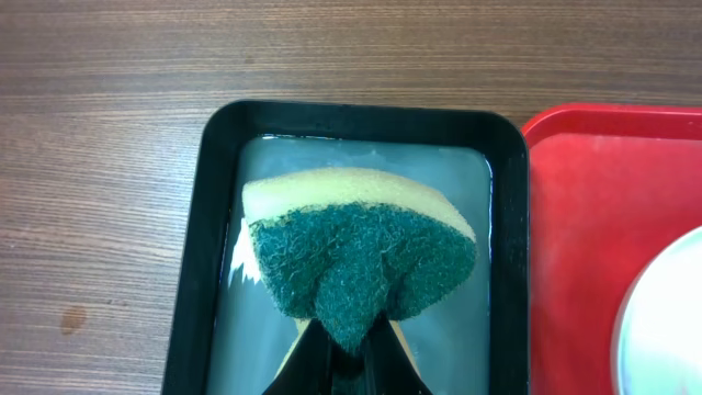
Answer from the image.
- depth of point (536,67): 24.8 centimetres
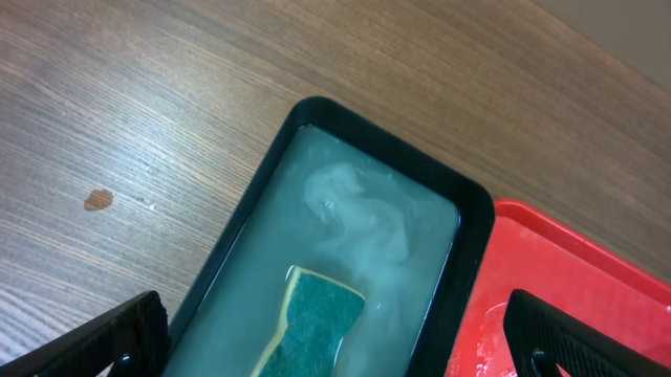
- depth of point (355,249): 28.6 centimetres
